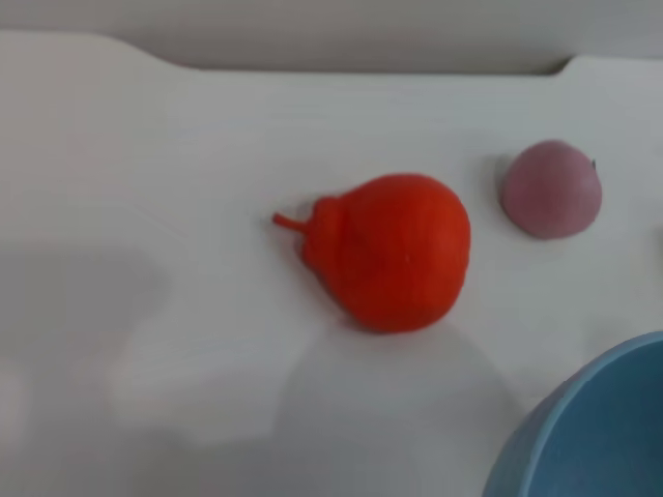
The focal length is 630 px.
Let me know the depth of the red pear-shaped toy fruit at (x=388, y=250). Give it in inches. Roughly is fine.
about 12in
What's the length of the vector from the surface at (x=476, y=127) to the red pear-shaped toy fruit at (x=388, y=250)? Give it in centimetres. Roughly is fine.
about 18cm
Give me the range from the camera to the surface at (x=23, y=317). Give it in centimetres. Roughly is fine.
about 27cm
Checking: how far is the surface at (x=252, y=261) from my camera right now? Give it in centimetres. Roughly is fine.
about 33cm
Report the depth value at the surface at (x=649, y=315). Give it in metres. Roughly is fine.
about 0.43m
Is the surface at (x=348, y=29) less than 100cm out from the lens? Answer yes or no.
yes
